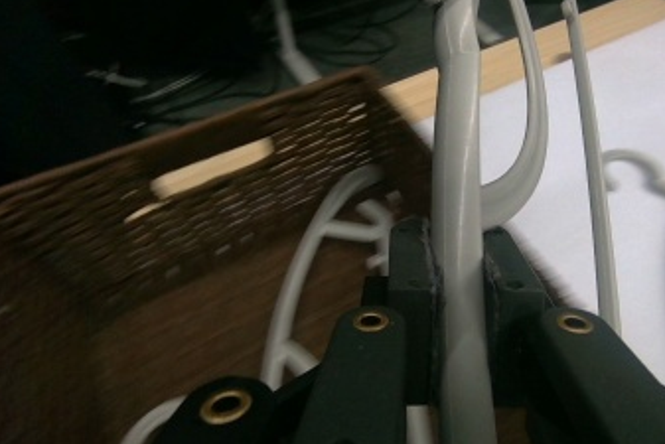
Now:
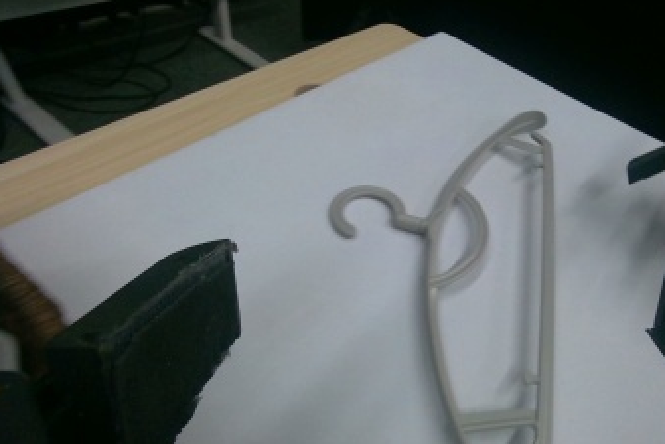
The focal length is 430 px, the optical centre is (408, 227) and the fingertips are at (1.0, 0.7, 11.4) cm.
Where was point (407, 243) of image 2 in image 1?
[663, 204]
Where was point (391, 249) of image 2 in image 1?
[648, 207]
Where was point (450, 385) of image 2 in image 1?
out of view
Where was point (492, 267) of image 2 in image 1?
out of view
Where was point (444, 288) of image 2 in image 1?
out of view
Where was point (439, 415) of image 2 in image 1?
out of view
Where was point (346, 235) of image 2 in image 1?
[607, 188]
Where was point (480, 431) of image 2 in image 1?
out of view
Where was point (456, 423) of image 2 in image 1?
out of view
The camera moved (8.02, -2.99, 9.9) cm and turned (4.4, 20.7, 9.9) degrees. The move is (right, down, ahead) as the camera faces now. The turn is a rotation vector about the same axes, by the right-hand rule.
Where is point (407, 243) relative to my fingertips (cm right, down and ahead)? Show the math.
Match in image 1: (663, 204)
Lens distortion: small
Without the rotation = (663, 204) rotated by (-4.4, -20.7, -9.9) degrees = (480, 213)
Shift in x = 480 - 407 = 73 px
Pixels from centre = 480 - 408 = 72 px
Depth = (focal length · move right - pixels from centre · move ahead) / shift = (430 · 8.02 - 72 · 9.9) / 73 = (3448.6 - 712.8) / 73 = 2735.8 / 73 = 37.5 cm
Right of the camera = (x - centre x) · depth / focal length = (407 - 408) · 37.5 / 430 = -0.1 cm
Down from the camera = (y - centre y) · depth / focal length = (243 - 227) · 37.5 / 430 = 1.4 cm
Offset = (right, down, depth) - fingertips = (-0.1, 1.4, 37.5) - (1.0, 0.7, 11.4) = (-1.1, 0.7, 26.1) cm
Between the fingers? no
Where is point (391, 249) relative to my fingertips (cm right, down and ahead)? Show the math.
Match in image 1: (648, 207)
Lens distortion: small
Without the rotation = (648, 207) rotated by (-4.4, -20.7, -9.9) degrees = (469, 217)
Shift in x = 469 - 391 = 78 px
Pixels from centre = 469 - 408 = 61 px
Depth = (focal length · move right - pixels from centre · move ahead) / shift = (430 · 8.02 - 61 · 9.9) / 78 = (3448.6 - 603.9) / 78 = 2844.7 / 78 = 36.5 cm
Right of the camera = (x - centre x) · depth / focal length = (391 - 408) · 36.5 / 430 = -1.4 cm
Down from the camera = (y - centre y) · depth / focal length = (249 - 227) · 36.5 / 430 = 1.9 cm
Offset = (right, down, depth) - fingertips = (-1.4, 1.9, 36.5) - (1.0, 0.7, 11.4) = (-2.4, 1.2, 25.1) cm
Between the fingers? no
